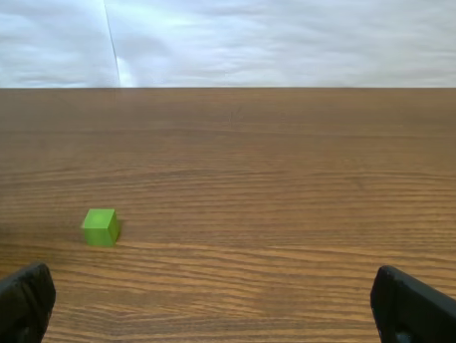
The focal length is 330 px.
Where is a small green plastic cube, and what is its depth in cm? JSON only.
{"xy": [100, 225], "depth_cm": 31.6}
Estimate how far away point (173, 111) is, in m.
0.56
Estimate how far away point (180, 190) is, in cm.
39.2
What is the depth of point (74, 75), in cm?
63.7
